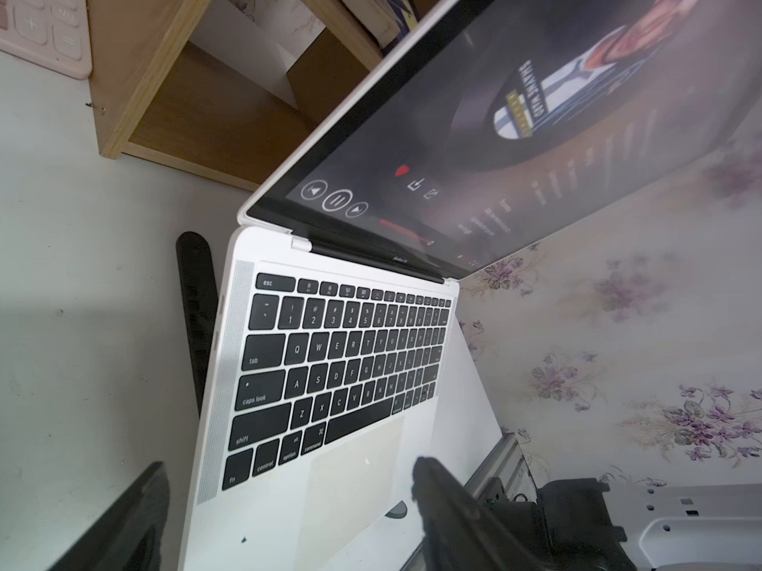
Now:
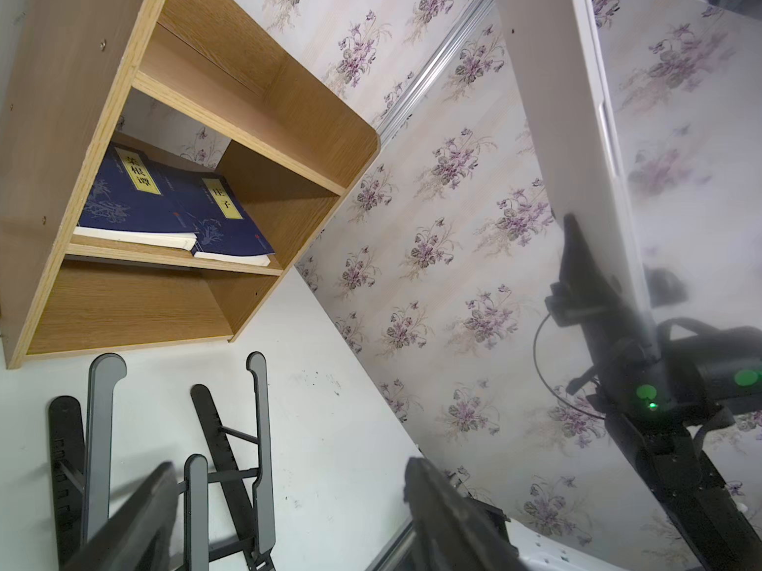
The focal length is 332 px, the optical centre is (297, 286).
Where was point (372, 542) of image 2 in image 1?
hidden
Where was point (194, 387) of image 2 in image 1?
hidden
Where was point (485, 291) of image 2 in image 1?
[643, 254]
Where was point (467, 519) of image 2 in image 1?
on the gripper
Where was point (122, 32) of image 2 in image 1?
out of view
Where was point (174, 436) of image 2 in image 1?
hidden
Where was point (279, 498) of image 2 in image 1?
hidden
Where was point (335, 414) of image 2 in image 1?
hidden
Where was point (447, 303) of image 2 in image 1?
[581, 254]
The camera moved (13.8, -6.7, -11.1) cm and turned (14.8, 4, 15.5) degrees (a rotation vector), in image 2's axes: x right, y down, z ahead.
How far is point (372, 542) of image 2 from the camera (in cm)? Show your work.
Same point in image 1: hidden, so can't triangulate
Depth ≈ 50.3 cm
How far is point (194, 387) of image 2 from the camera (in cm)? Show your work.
Same point in image 1: hidden, so can't triangulate
Depth ≈ 48.3 cm
